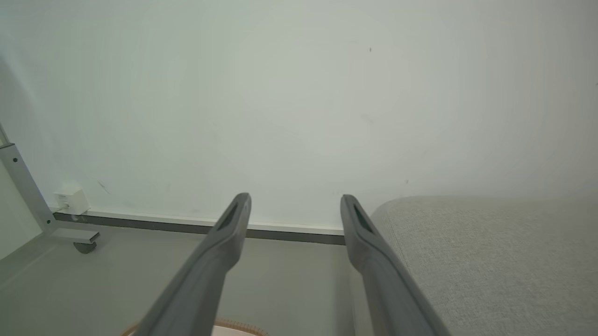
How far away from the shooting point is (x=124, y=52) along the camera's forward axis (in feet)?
1.911

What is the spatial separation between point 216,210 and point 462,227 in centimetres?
70.7

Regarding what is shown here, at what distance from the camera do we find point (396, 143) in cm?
61.7

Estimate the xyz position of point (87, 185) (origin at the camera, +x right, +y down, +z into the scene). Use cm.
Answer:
(-77.3, -0.5, 80.8)

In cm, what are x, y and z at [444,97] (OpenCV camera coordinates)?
(35.5, -21.7, 54.8)

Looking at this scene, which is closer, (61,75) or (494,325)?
(494,325)

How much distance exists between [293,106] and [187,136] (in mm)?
331

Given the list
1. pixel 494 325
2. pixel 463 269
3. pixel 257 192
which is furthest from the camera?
pixel 257 192

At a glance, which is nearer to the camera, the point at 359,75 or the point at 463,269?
the point at 463,269

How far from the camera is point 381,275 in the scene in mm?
69

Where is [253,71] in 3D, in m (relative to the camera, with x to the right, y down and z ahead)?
(-0.113, -0.290, 0.571)

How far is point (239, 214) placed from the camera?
0.092 metres

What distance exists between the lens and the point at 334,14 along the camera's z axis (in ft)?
1.627

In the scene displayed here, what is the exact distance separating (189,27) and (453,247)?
70.6cm

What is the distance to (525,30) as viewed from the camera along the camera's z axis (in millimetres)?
460

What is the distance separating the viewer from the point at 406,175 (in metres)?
0.656

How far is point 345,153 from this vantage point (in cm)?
64.5

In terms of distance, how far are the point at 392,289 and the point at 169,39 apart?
72.3 cm

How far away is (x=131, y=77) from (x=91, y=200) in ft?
1.755

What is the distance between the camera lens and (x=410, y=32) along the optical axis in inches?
19.45

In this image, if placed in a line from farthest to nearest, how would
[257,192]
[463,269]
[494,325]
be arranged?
[257,192]
[463,269]
[494,325]

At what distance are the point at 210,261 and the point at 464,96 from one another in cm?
67.9

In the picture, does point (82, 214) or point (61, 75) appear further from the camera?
point (82, 214)
